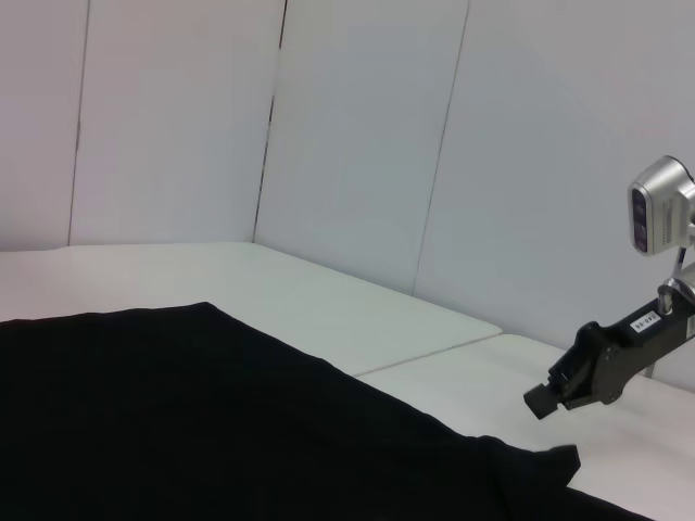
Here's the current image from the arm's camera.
Going by depth from the camera, is the spot at pixel (482, 303) the nearer one relative to the spot at pixel (317, 359)? True or false? -> False.
Estimate the camera's range to the spot at pixel (402, 138). (Unit: cm) Leave out the unit. -> 109.4
Say the depth of the spot at pixel (466, 378). (Unit: cm) Leave out the unit. -> 76.0
